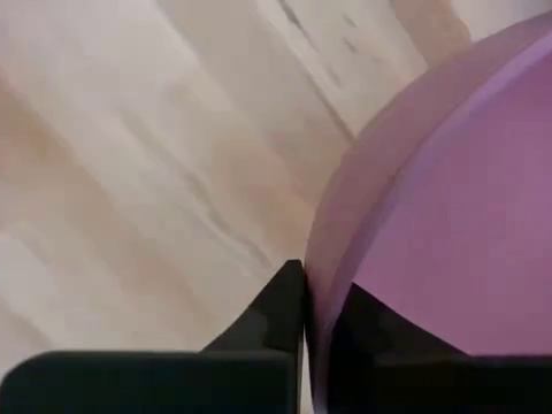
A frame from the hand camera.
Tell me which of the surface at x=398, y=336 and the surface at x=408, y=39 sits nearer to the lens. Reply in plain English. The surface at x=398, y=336.
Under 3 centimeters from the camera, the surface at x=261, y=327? No
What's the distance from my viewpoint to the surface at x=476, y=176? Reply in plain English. Roughly 12.1 centimeters.
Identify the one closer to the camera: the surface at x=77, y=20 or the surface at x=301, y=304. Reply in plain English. It looks like the surface at x=301, y=304 is nearer.
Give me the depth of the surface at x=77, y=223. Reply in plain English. The camera is 21.6 centimeters from the surface at x=77, y=223.
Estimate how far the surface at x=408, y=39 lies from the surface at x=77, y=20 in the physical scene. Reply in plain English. Roughly 18.6 centimeters.
